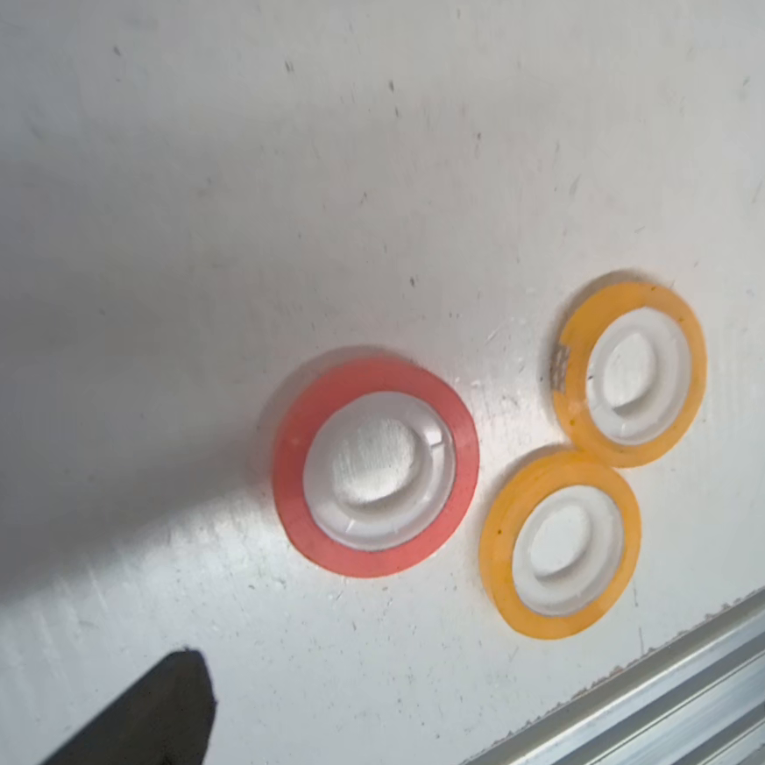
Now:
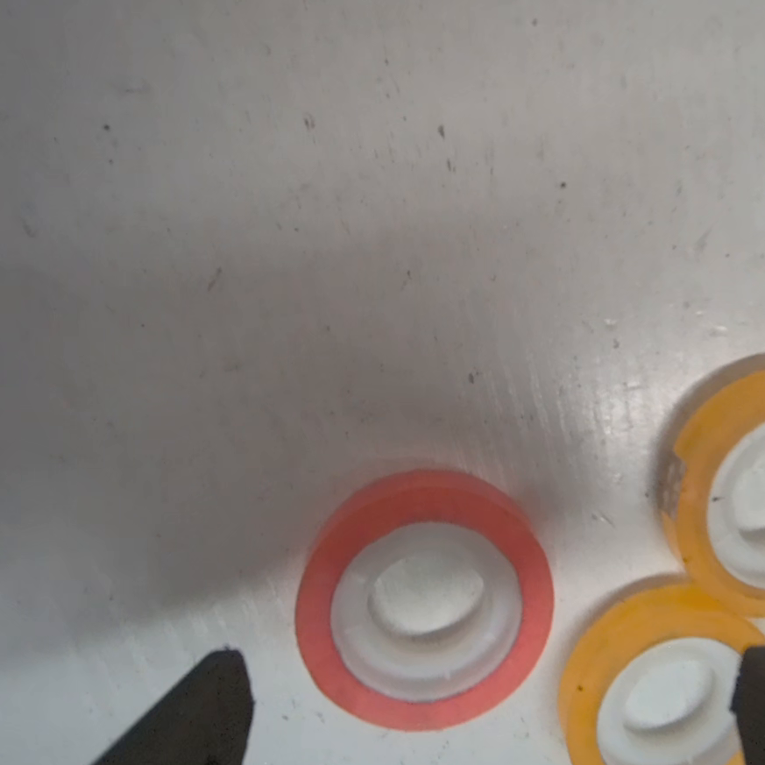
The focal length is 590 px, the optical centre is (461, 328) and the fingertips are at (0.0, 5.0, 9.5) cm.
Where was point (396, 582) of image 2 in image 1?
[354, 452]
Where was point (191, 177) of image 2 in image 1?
[189, 101]
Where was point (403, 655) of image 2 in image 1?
[360, 514]
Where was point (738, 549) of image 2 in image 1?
[606, 416]
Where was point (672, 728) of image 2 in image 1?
[565, 571]
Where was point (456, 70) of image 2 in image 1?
[402, 42]
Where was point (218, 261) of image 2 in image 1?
[209, 173]
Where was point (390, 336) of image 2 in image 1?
[350, 244]
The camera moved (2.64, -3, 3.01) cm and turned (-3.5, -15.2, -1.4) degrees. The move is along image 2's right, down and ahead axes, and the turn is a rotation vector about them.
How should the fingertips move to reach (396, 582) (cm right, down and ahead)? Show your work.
Match in image 1: (354, 452)
Lens distortion: small
Without the rotation = (354, 452) rotated by (3.5, 15.2, 1.4) degrees = (510, 413)
Disparity in y = 413 - 582 = -169 px
Pixels from centre = 413 - 328 = 85 px
Depth = (focal length · move down - pixels from centre · move ahead) / disparity = (590 · (-3) - 85 · 3.01) / (-169) = (-1770 - 255.85) / (-169) = -2025.85 / (-169) = 12.0 cm
Right of the camera ≈ -1.3 cm
Down from the camera ≈ 4.8 cm
Offset = (right, down, depth) - fingertips = (-1.3, 4.8, 12.0) - (0.0, 5.0, 9.5) = (-1.3, -0.2, 2.5) cm
Is that point where the fingertips would close? no
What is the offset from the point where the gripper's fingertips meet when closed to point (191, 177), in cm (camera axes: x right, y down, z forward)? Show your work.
Match in image 1: (189, 101)
Lens distortion: small
Without the rotation = (189, 101) rotated by (3.5, 15.2, 1.4) degrees = (363, 74)
Disparity in x = 363 - 191 = 172 px
Pixels from centre = 363 - 461 = -98 px
Depth = (focal length · move right - pixels from centre · move ahead) / disparity = (590 · 2.64 - (-98) · 3.01) / 172 = (1557.6 - (-294.98)) / 172 = 1852.58 / 172 = 10.8 cm
Right of the camera ≈ -5.0 cm
Down from the camera ≈ -2.6 cm
Offset = (right, down, depth) - fingertips = (-5.0, -2.6, 10.8) - (0.0, 5.0, 9.5) = (-5.0, -7.6, 1.3) cm
Is that point where the fingertips would close? no
